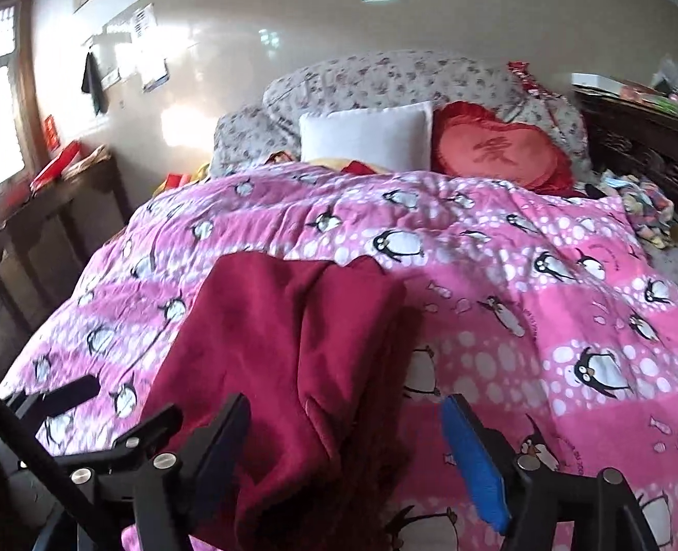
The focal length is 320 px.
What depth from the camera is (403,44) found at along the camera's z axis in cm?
95.4

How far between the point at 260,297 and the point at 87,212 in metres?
2.357

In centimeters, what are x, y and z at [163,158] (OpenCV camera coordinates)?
(-95.5, -66.6, 146.3)

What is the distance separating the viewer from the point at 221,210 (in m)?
0.487

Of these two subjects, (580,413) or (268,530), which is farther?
(580,413)

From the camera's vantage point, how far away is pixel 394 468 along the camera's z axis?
0.172 meters

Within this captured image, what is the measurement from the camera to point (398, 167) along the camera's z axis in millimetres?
811

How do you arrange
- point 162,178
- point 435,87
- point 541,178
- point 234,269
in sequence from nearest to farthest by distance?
point 234,269 → point 541,178 → point 435,87 → point 162,178

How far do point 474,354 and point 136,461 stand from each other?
0.779 ft

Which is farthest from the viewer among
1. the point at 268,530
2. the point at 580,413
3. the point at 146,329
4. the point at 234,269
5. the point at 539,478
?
the point at 146,329

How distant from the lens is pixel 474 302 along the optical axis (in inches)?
10.42

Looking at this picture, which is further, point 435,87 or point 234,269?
point 435,87

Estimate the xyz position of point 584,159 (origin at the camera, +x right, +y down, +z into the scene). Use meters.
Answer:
(0.823, -0.427, 0.786)

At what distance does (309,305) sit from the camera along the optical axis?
22.6 centimetres

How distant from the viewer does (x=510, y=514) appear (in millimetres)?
50

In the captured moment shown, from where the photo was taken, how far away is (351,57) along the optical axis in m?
0.895

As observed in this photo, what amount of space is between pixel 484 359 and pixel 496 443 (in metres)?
0.168

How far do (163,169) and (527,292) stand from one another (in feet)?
5.871

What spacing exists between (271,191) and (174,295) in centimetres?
25.3

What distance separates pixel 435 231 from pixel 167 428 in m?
0.349

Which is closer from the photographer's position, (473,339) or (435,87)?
(473,339)

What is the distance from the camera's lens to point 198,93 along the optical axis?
1.241 metres

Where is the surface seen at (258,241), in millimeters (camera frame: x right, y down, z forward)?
(-104, -45, 402)
